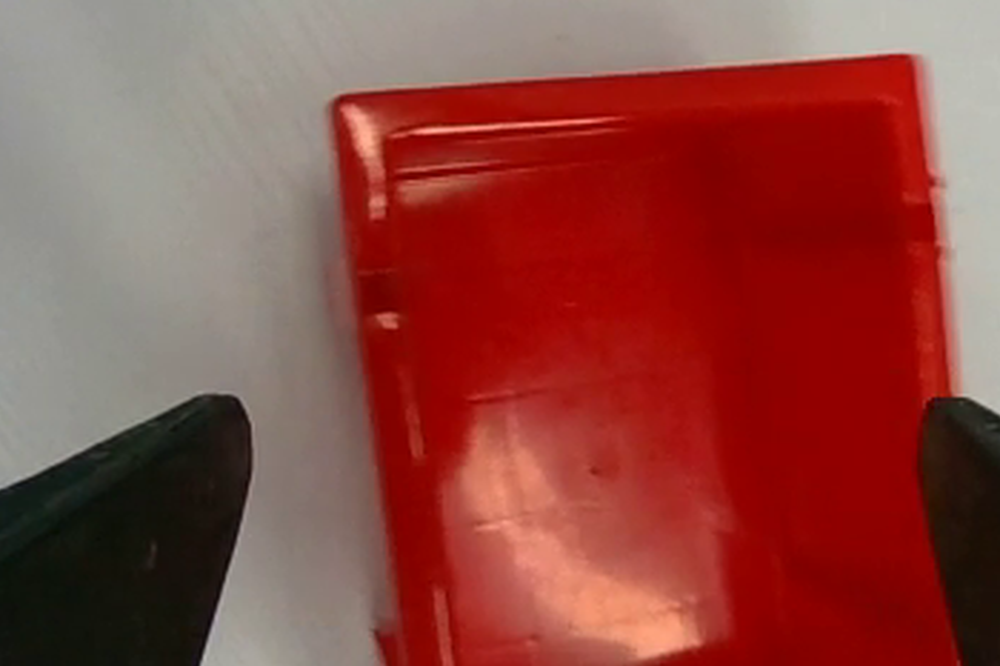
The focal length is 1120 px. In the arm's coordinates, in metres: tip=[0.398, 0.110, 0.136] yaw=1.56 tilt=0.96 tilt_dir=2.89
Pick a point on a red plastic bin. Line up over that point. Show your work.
Red plastic bin: at (650, 295)
Going straight down, the gripper lands at: (421, 430)
Gap right in the picture ≈ 0.059 m
Gap up in the picture ≈ 0.035 m
Picture right, in the arm's axes = (cos(yaw), sin(yaw)) = (cos(1.56), sin(1.56)) = (0.011, 1.000)
Picture up, in the arm's axes = (-sin(yaw), cos(yaw)) = (-1.000, 0.011)
Move = gap right · picture right + gap up · picture up = 0.059 · (0.011, 1.000) + 0.035 · (-1.000, 0.011) = (-0.034, 0.059) m
Target = tip + move = (0.398, 0.110) + (-0.034, 0.059) = (0.364, 0.169) m
Distance to move = √((-0.034)² + 0.059²) = 0.068 m
Lined up before the move (within 0.02 m)? 0.068 ≥ 0.02, so no
